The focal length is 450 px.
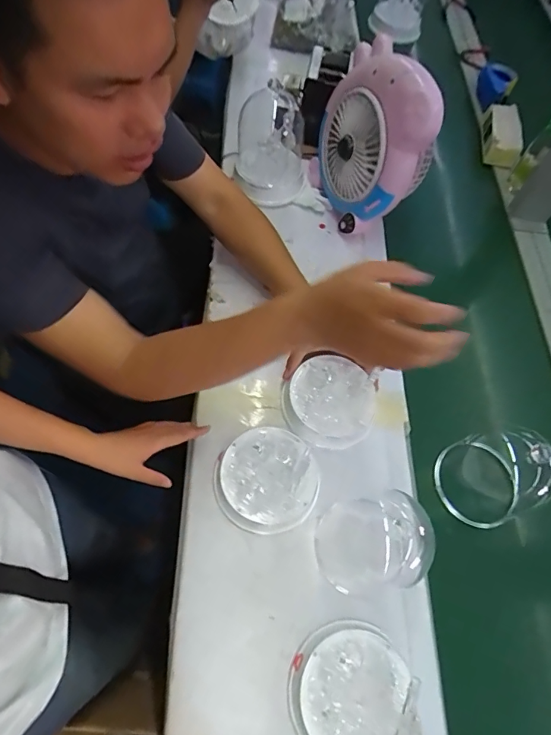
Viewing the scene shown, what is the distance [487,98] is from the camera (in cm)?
116.1

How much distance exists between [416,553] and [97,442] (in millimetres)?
413

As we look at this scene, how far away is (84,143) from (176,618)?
0.565 meters

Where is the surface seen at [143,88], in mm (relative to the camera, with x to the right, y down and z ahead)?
(-126, -267, 431)

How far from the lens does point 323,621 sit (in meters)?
0.583

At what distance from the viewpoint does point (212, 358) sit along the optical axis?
549mm

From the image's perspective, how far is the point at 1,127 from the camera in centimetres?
49.5

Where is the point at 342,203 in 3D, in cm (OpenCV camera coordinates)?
(12.9, -31.5, 86.7)

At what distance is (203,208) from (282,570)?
0.595m

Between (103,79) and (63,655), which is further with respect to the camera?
(63,655)

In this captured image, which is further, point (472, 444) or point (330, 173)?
point (330, 173)

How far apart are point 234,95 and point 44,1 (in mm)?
902

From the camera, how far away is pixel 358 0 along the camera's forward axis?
152.6cm

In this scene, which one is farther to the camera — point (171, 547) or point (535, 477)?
point (171, 547)

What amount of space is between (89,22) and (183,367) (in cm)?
34.5

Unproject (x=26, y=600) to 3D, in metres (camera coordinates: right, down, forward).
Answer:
(-0.234, 0.219, 0.424)

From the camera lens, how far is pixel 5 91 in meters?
0.429

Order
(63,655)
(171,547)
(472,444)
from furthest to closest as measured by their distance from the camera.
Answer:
(171,547)
(472,444)
(63,655)

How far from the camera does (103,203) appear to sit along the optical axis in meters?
0.671

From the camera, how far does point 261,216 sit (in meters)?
0.795

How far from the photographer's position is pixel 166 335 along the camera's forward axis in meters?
0.559

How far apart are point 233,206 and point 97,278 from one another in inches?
10.14

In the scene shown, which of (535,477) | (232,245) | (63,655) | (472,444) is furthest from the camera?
(232,245)
